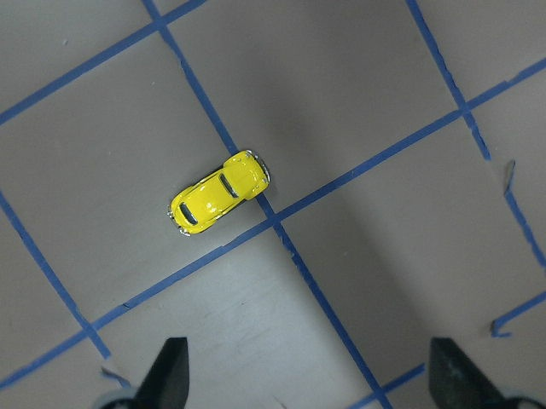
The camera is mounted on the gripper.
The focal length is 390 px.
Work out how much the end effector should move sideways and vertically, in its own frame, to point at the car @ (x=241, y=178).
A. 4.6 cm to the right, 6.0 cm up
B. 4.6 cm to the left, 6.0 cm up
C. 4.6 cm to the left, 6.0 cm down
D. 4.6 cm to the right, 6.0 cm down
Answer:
B
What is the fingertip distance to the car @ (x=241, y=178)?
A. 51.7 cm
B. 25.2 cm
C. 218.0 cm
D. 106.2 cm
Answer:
B
